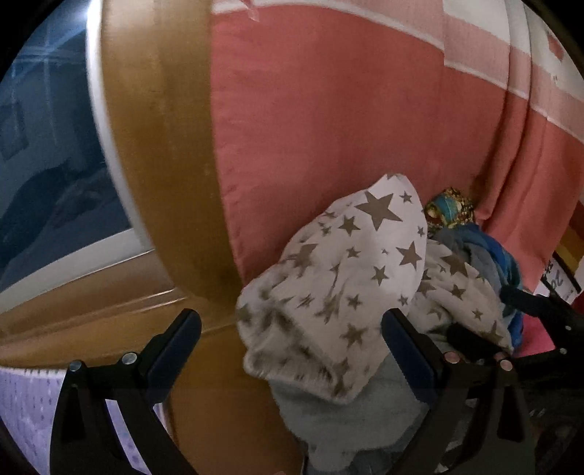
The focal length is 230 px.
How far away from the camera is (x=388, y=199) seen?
171 mm

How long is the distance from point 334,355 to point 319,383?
2.2cm

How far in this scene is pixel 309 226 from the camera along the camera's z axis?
178 mm

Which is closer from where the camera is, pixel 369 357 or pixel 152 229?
pixel 369 357

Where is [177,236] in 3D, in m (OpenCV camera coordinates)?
(-0.109, -0.010, 0.194)

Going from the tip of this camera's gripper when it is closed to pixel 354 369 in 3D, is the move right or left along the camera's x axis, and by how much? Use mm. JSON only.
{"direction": "right", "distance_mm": 36}

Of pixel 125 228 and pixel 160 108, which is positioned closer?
pixel 160 108

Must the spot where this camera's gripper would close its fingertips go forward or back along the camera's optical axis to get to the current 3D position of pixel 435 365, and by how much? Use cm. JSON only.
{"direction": "back", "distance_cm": 7.2}

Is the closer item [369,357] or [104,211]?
[369,357]

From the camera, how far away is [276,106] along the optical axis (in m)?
0.127

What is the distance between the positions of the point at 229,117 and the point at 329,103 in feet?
0.230

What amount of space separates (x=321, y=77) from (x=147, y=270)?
10.98 inches

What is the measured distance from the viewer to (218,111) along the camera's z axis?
0.388 ft

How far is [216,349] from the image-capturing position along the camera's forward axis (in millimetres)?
273

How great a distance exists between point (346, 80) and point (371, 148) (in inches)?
2.63

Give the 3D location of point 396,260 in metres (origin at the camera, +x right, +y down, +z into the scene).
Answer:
(0.075, 0.010, 0.148)

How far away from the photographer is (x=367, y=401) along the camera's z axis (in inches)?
4.80

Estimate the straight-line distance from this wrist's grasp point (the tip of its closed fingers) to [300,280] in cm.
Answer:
1.6

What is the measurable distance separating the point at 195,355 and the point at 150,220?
0.195m

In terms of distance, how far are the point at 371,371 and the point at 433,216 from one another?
297 mm

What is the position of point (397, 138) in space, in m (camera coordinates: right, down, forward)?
(0.097, -0.100, 0.172)

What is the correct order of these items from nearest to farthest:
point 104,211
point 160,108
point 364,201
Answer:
point 160,108 < point 364,201 < point 104,211

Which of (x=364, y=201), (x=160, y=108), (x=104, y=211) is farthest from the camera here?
(x=104, y=211)

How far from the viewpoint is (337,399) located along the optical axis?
11.2 centimetres

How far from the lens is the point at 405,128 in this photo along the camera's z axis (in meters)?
0.166

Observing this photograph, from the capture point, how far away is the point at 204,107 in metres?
0.126

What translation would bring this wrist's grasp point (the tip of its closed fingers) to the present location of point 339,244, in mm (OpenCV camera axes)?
(34, -37, 26)
